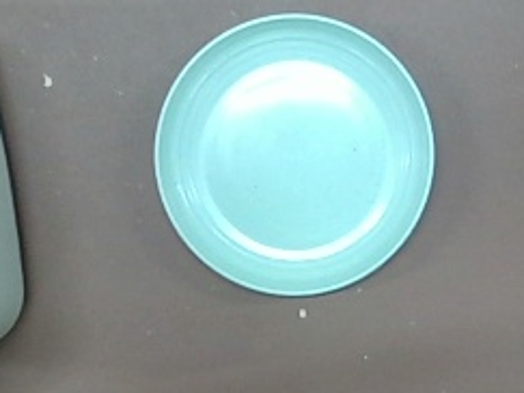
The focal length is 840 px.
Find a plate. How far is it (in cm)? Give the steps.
Position in the image: (292, 134)
Edges: (295, 16), (295, 294)
Size in pixels = 294 - 16 = 278 px
Actual size: about 19.9 cm
Distance from the camera = focal length * actual size / size in pixels = 840 * 19.9 / 278 = 60.1 cm
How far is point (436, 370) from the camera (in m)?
0.637
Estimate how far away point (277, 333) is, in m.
0.633
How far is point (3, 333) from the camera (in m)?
0.593
